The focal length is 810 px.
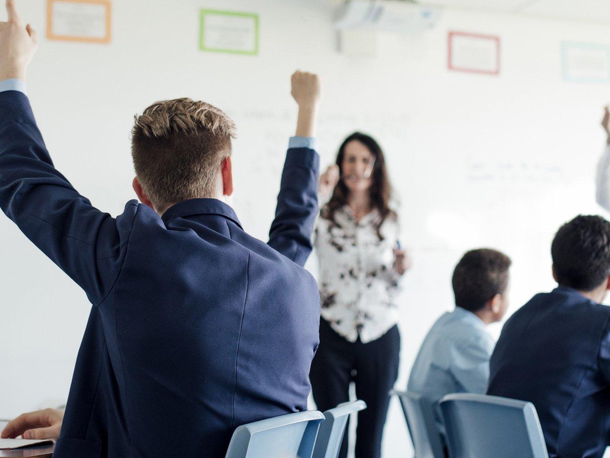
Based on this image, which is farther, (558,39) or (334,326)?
(558,39)

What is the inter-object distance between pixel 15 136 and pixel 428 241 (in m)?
3.21

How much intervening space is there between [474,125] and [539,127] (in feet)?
1.36

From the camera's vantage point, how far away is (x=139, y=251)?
1205 mm

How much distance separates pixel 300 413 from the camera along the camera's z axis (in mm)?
1263

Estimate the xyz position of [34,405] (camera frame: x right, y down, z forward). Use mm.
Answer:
(-1240, 812, 3776)

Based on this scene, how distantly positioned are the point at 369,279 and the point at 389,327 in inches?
8.4

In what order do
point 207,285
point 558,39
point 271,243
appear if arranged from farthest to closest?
point 558,39, point 271,243, point 207,285

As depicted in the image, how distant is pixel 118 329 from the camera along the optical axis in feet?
4.04

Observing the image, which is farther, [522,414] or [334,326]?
[334,326]

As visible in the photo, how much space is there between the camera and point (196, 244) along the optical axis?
124 centimetres

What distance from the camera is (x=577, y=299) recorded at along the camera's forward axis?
6.64 ft

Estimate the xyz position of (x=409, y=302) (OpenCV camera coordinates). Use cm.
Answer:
(55, 39, 426)

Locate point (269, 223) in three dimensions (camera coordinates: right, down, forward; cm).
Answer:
(-18, -3, 410)

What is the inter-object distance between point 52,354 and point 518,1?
2.98 meters

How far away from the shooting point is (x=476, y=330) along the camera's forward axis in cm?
244

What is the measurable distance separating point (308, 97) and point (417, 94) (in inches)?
110

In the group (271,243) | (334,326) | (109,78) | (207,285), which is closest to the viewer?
(207,285)

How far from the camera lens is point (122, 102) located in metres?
3.93

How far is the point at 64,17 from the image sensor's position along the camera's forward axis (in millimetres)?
3857

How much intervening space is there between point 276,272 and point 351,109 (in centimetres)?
302

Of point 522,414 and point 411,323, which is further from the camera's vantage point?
point 411,323

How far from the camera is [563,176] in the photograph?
458cm
